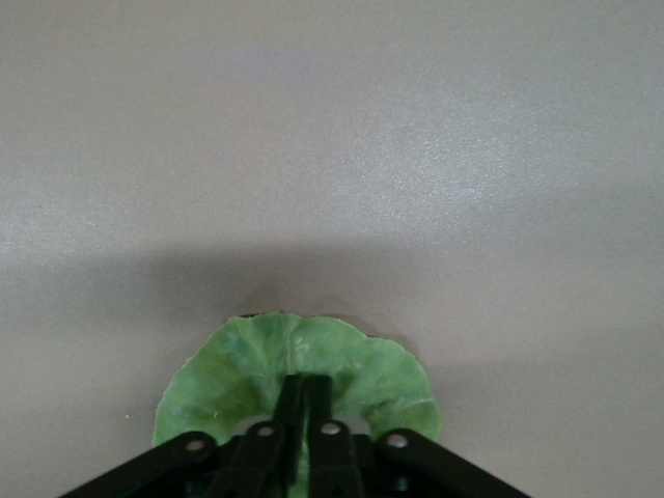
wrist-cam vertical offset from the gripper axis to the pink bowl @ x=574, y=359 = Pink bowl not found
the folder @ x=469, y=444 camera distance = Not in the image
tool-frame planar end effector move to the leaf @ x=295, y=348 = 4mm left; 24mm up
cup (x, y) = Cup not found
